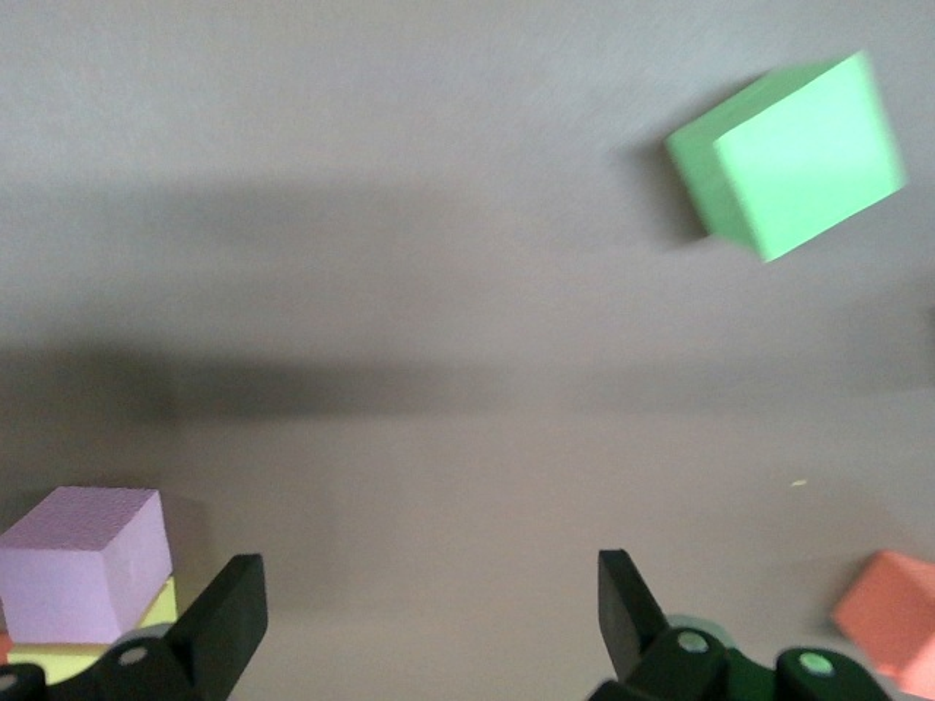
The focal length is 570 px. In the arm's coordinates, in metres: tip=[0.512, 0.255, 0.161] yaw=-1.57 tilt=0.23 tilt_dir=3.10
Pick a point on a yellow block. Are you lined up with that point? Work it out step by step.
Yellow block: pixel (63, 660)
Spot straight below the gripper: (451, 360)
Gap right in the picture ~ -0.210 m
Gap up in the picture ~ -0.146 m
Picture right, in the arm's axes = (cos(yaw), sin(yaw)) = (cos(-1.57), sin(-1.57)) = (0.001, -1.000)
Picture up, in the arm's axes = (-sin(yaw), cos(yaw)) = (1.000, 0.001)
Move = gap right * picture right + gap up * picture up = -0.210 * (0.001, -1.000) + (-0.146) * (1.000, 0.001) = (-0.146, 0.210) m
Target = tip + move = (0.512, 0.255) + (-0.146, 0.210) = (0.366, 0.465) m
Length of the move = sqrt((-0.146)**2 + 0.210**2) = 0.256 m
Lined up (within 0.02 m)? 0.256 >= 0.02, so no
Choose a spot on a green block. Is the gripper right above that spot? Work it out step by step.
Green block: pixel (796, 154)
Spot straight below the gripper: (451, 360)
Gap right in the picture ~ 0.149 m
Gap up in the picture ~ 0.110 m
Picture right, in the arm's axes = (cos(yaw), sin(yaw)) = (cos(-1.57), sin(-1.57)) = (0.001, -1.000)
Picture up, in the arm's axes = (-sin(yaw), cos(yaw)) = (1.000, 0.001)
Move = gap right * picture right + gap up * picture up = 0.149 * (0.001, -1.000) + 0.110 * (1.000, 0.001) = (0.110, -0.149) m
Target = tip + move = (0.512, 0.255) + (0.110, -0.149) = (0.622, 0.106) m
Length of the move = sqrt(0.110**2 + (-0.149)**2) = 0.185 m
Lined up (within 0.02 m)? 0.185 >= 0.02, so no
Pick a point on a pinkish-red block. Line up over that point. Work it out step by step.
Pinkish-red block: pixel (884, 614)
Spot straight below the gripper: (451, 360)
Gap right in the picture ~ 0.278 m
Gap up in the picture ~ -0.171 m
Picture right, in the arm's axes = (cos(yaw), sin(yaw)) = (cos(-1.57), sin(-1.57)) = (0.001, -1.000)
Picture up, in the arm's axes = (-sin(yaw), cos(yaw)) = (1.000, 0.001)
Move = gap right * picture right + gap up * picture up = 0.278 * (0.001, -1.000) + (-0.171) * (1.000, 0.001) = (-0.171, -0.278) m
Target = tip + move = (0.512, 0.255) + (-0.171, -0.278) = (0.341, -0.023) m
Length of the move = sqrt((-0.171)**2 + (-0.278)**2) = 0.326 m
Lined up already (within 0.02 m)? 0.326 >= 0.02, so no
